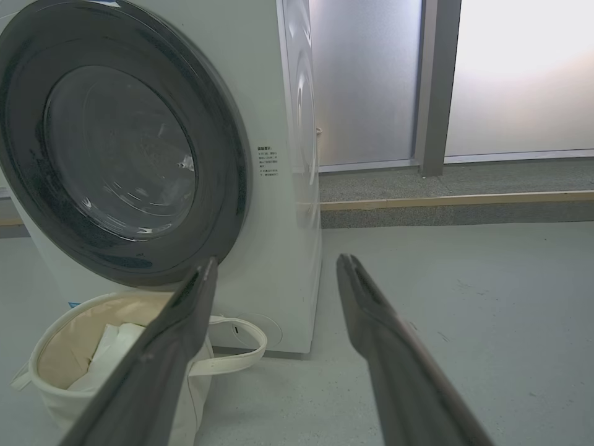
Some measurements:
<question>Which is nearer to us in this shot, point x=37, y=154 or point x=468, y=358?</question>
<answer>point x=37, y=154</answer>
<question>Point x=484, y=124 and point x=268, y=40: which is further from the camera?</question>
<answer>point x=484, y=124</answer>
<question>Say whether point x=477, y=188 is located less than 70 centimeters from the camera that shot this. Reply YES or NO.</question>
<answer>NO</answer>
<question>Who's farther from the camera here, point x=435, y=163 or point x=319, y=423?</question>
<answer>point x=435, y=163</answer>
